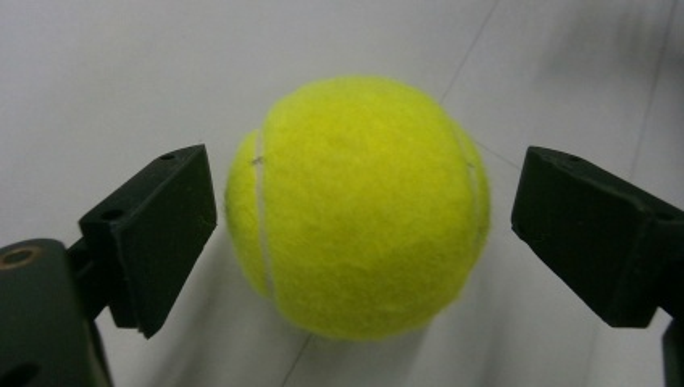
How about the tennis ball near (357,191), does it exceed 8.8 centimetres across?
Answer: No
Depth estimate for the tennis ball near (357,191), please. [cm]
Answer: About 6.3 centimetres
